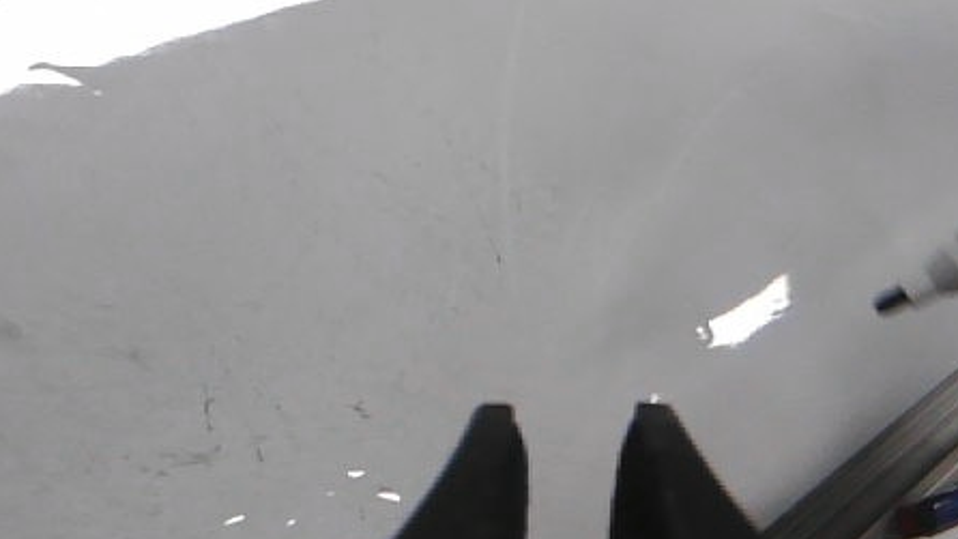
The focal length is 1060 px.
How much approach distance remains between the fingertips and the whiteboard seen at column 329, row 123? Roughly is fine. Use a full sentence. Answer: The remaining forward travel before the fingers are even with the whiteboard is 175 mm.
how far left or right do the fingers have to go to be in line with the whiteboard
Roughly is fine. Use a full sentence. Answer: The lateral offset of the whiteboard from the gripper fingertips is 63 mm left.
